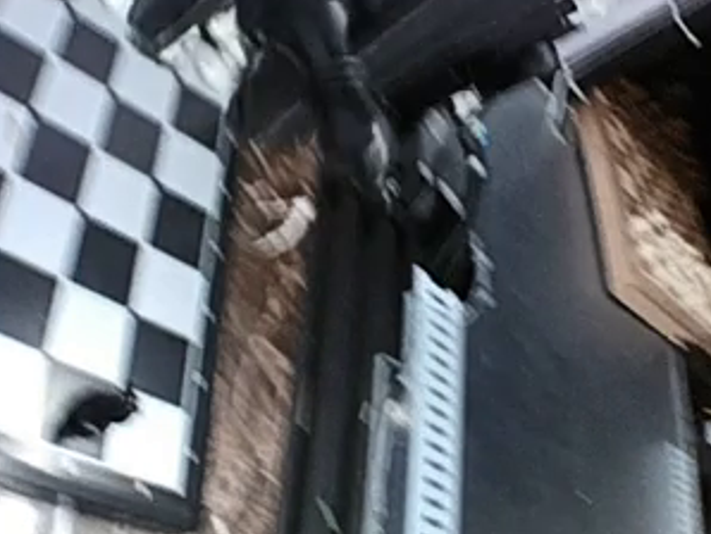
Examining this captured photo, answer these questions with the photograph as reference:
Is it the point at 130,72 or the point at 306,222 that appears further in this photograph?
the point at 306,222

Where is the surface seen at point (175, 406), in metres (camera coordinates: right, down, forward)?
(-0.069, 0.055, 0.311)

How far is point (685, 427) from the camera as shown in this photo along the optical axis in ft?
2.46

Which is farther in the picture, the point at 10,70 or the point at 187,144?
the point at 187,144

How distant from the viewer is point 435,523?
16.65 inches

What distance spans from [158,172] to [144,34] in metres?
0.25

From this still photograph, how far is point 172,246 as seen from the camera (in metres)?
0.34

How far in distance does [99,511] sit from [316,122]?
8.88 inches

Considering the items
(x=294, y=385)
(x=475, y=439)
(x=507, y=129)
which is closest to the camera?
(x=294, y=385)

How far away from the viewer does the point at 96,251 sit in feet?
1.01

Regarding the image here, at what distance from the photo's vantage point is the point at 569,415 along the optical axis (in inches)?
22.71

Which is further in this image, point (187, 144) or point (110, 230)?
point (187, 144)

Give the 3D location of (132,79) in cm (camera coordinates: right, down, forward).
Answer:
(-10.1, -8.4, 35.5)

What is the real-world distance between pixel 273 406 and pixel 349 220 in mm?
134

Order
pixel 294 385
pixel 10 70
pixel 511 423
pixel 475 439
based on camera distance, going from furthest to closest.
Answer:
pixel 511 423 > pixel 475 439 > pixel 294 385 > pixel 10 70

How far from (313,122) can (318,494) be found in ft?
0.95

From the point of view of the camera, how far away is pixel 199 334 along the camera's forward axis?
0.33 meters

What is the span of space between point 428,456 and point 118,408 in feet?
0.66

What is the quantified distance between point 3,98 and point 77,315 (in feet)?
0.30

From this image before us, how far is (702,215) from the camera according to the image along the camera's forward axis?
93.5 centimetres

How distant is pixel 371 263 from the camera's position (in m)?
0.47

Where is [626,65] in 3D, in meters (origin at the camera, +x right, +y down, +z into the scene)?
(0.268, -0.193, 0.759)

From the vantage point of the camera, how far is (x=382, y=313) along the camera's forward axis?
45.8cm
